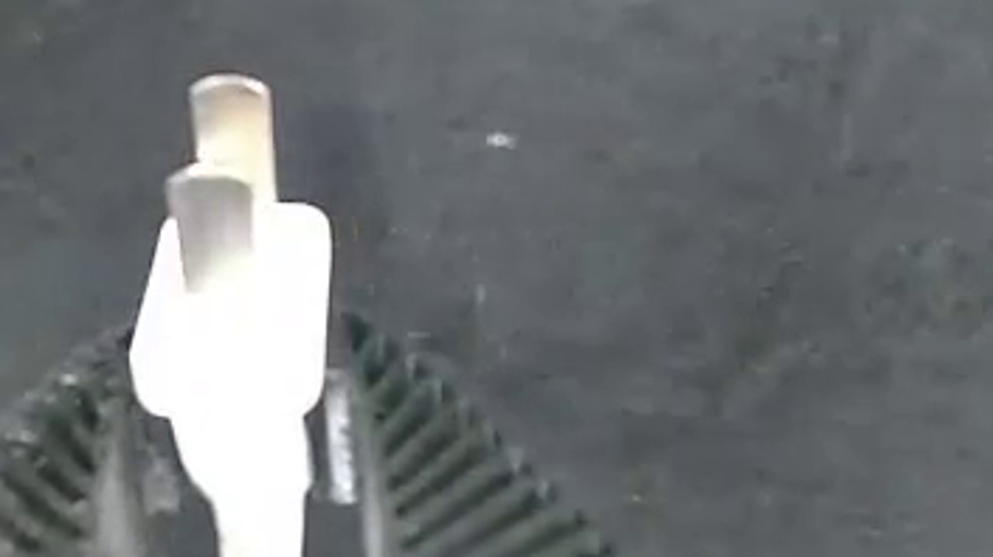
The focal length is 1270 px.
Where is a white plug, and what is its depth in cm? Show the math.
Pixel: (229, 341)
Edge pixels: (132, 338), (325, 360)
Size in the image = sqrt((325 - 132)^2 + (360 - 338)^2) = 194 px
Physical size: about 1.8 cm
Distance = focal length * physical size / size in the image = 1270 * 1.8 / 194 = 11.8 cm
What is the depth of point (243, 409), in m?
0.115
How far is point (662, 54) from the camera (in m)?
0.136
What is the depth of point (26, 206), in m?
0.129
